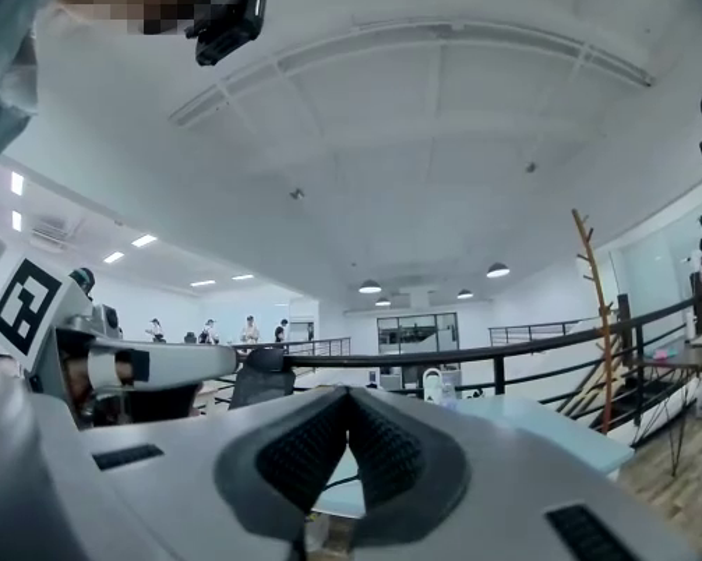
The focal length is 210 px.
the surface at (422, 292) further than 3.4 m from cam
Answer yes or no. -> Yes
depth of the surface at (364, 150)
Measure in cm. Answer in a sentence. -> The surface at (364, 150) appears at a camera distance of 267.8 cm.
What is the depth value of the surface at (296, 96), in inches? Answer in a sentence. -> Along the camera's viewing axis, the surface at (296, 96) is 73.1 in out.
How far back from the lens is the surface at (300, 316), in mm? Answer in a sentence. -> From the lens, the surface at (300, 316) is about 5815 mm away.
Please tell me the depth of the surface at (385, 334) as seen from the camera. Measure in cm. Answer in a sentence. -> The surface at (385, 334) appears at a camera distance of 676.9 cm.
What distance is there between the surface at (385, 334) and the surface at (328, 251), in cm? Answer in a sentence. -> The distance separating the surface at (385, 334) and the surface at (328, 251) is roughly 334.3 cm.
